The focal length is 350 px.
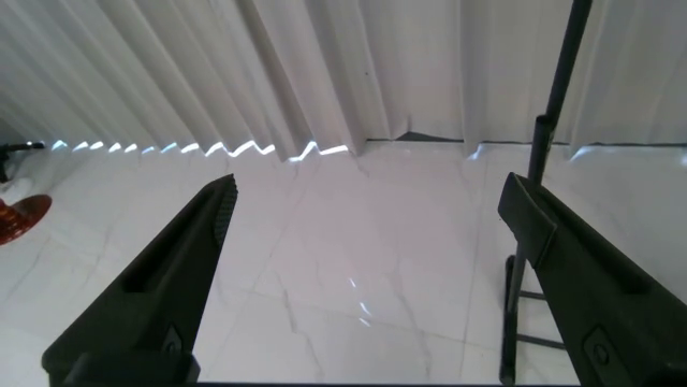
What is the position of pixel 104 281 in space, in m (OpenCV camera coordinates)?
(-1.071, 0.386, 1.567)

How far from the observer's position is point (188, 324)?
15.9cm

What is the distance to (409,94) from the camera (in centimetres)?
150.5

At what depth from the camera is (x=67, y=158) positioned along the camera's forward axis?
2381 mm

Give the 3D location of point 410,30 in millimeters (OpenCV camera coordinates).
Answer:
(260, -617, 1295)

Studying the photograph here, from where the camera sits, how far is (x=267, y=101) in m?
1.572

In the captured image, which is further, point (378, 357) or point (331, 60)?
point (331, 60)

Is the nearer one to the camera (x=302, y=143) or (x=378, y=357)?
(x=378, y=357)

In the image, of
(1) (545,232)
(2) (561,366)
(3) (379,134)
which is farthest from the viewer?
(3) (379,134)

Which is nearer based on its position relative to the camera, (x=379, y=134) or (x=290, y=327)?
(x=290, y=327)

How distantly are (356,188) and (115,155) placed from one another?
1692mm

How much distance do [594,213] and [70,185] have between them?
2747 millimetres

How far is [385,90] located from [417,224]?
599 mm

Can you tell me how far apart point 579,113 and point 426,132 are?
0.593 meters

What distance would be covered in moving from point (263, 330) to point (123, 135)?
1.706 m

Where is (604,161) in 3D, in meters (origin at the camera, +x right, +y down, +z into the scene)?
(1.015, -0.132, 1.329)

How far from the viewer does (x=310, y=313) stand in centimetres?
123.1

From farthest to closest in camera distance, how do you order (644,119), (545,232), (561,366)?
(644,119) → (561,366) → (545,232)

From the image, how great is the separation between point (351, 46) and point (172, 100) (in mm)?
1024

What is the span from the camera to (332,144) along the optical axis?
1.740 metres

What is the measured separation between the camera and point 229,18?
4.428 feet

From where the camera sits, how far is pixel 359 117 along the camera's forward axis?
5.400 ft

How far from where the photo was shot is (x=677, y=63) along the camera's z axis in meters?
1.118
